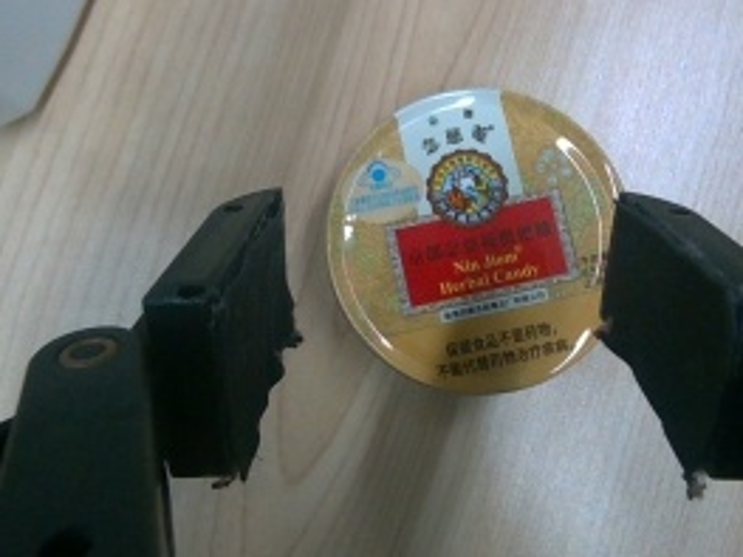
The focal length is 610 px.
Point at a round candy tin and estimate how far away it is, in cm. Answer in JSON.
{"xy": [473, 196], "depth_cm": 13.7}
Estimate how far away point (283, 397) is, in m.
0.16
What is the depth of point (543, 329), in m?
0.13
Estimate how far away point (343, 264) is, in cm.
13.7
